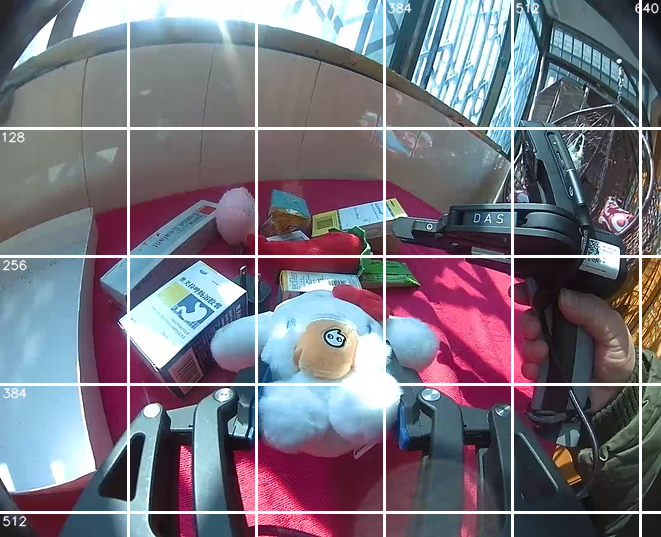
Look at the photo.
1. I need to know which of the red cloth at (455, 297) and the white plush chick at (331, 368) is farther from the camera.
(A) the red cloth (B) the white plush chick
(A) the red cloth
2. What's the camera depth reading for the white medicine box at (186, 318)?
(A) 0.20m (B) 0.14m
(B) 0.14m
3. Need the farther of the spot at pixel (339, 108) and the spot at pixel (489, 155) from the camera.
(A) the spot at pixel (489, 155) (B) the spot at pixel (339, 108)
(A) the spot at pixel (489, 155)
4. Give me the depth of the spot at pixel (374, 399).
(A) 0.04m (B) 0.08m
(B) 0.08m
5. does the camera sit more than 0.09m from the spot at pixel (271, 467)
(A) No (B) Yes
(B) Yes
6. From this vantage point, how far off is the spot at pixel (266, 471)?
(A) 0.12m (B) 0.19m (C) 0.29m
(A) 0.12m
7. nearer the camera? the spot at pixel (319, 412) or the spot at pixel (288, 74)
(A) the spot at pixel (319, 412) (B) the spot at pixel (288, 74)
(A) the spot at pixel (319, 412)
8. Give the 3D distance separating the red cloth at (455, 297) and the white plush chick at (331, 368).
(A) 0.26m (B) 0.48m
(A) 0.26m
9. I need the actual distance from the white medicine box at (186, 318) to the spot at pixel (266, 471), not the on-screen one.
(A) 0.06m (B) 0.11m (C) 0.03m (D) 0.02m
(B) 0.11m
